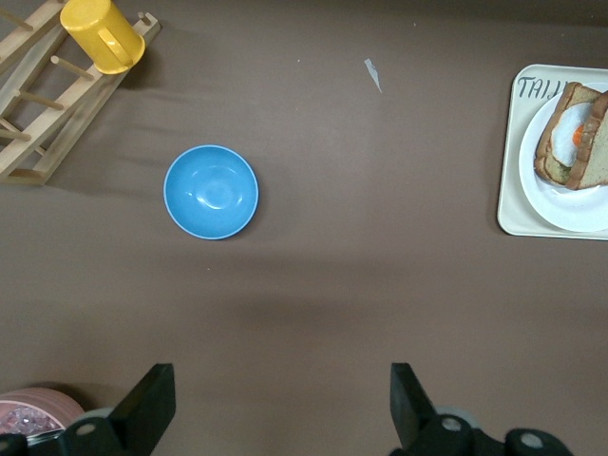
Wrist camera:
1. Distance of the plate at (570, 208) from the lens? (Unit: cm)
59.7 cm
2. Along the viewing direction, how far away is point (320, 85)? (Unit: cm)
56.3 cm
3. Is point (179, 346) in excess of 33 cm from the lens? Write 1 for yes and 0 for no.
1
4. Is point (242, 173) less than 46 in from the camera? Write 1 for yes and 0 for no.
1
